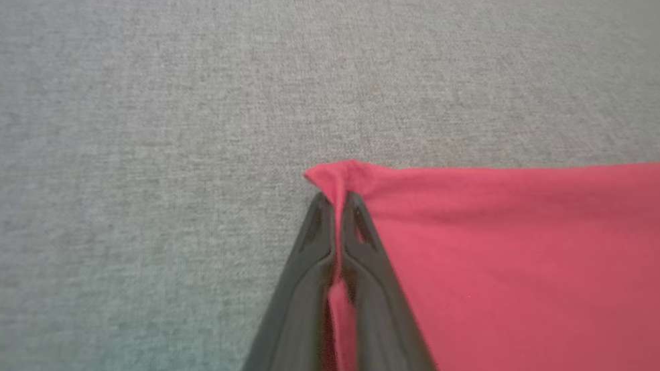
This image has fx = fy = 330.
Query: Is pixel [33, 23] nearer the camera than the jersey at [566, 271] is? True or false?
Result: false
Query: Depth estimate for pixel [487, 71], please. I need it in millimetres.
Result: 142 millimetres
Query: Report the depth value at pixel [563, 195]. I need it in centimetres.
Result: 11.2 centimetres
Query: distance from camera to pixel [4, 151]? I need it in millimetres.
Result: 96 millimetres
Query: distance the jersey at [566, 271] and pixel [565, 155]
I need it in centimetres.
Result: 4.8 centimetres
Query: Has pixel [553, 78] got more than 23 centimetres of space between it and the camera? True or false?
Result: false
